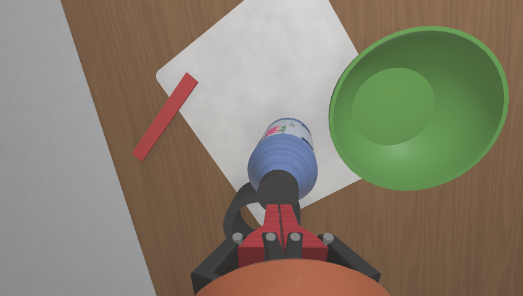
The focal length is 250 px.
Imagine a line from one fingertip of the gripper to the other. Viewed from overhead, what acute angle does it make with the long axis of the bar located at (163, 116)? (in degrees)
around 51 deg
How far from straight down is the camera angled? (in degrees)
around 18 deg
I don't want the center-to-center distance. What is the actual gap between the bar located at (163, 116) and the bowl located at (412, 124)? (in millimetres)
around 167 mm
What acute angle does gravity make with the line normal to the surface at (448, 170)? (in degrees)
around 86 deg
